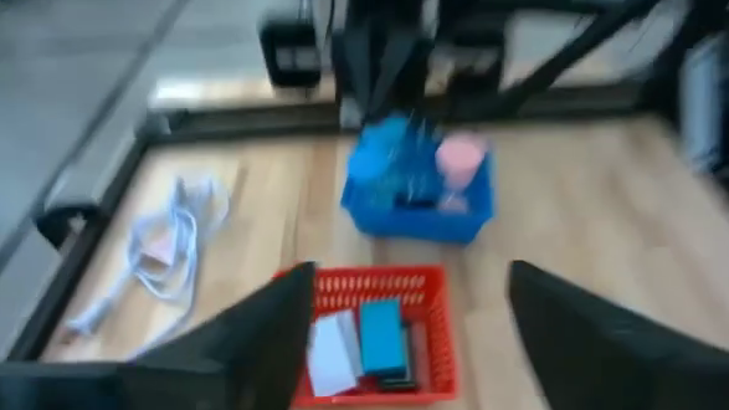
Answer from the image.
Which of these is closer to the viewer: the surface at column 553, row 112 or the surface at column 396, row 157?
the surface at column 396, row 157
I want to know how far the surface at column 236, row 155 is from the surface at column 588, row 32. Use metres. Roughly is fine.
~0.46 meters
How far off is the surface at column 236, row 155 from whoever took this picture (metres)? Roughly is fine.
~0.54 meters
